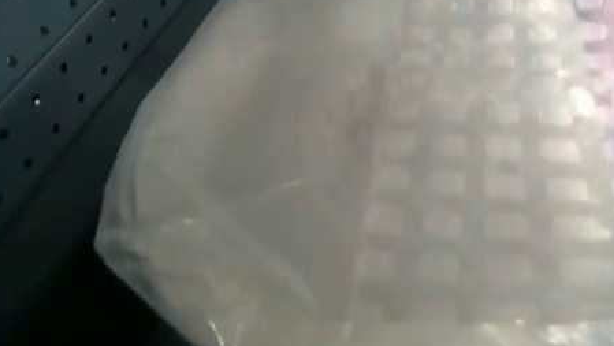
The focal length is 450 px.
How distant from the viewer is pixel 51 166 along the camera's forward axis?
0.27 metres

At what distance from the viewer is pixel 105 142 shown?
0.28 metres

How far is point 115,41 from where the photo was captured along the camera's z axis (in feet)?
0.95

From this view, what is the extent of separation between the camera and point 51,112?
0.26 m

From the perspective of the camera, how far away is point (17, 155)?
245 millimetres

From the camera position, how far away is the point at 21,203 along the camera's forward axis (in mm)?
254

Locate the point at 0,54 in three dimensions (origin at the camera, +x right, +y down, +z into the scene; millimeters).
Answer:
(-154, -60, 225)

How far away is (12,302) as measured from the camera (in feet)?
0.78

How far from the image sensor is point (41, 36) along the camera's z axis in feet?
0.80

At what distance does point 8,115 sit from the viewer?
0.773 feet

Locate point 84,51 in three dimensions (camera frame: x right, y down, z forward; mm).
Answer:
(-134, -73, 270)
